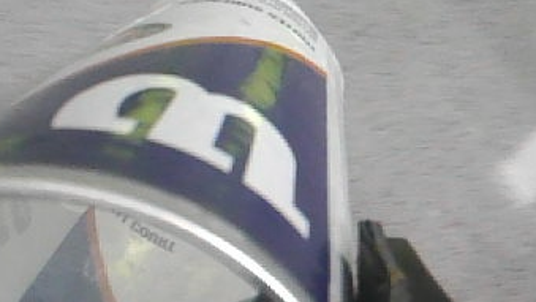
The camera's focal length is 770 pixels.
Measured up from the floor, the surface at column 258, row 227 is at 0.26 meters.
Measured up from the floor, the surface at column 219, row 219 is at 0.26 meters.
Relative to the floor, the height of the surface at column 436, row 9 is 0.00 meters.
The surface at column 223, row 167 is 0.25 meters above the floor.
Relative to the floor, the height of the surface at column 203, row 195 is 0.26 meters.
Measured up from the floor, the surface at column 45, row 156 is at 0.25 meters.
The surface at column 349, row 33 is 0.00 meters above the floor.
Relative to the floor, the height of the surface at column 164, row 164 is 0.25 meters.
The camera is 0.35 meters above the floor.
